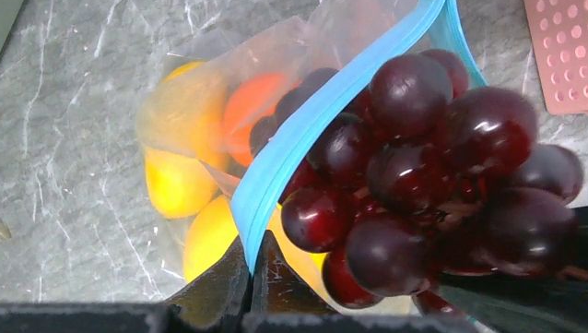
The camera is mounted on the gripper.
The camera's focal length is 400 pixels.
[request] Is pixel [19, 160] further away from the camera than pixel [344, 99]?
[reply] Yes.
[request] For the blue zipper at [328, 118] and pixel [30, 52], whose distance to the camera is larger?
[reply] pixel [30, 52]
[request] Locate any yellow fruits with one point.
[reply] [173, 184]
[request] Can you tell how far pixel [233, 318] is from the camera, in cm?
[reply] 7
